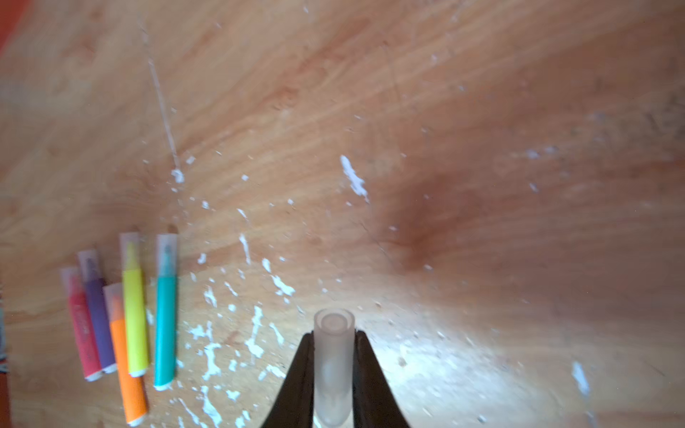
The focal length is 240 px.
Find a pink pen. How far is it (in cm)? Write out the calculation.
Pixel: (72, 283)
Edge pixels: (69, 267), (94, 380)
Span in the image = sqrt((94 - 69)^2 + (380 - 267)^2) = 116 px
True span: about 13.8 cm
Distance = focal length * true span / span in the image = 240 * 13.8 / 116 = 28.6 cm
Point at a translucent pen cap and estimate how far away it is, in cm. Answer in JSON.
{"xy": [167, 239], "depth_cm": 22.8}
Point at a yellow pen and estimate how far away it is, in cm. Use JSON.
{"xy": [129, 241], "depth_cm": 25.0}
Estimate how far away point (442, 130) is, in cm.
13.1
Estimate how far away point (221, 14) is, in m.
0.204
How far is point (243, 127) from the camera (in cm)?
19.3
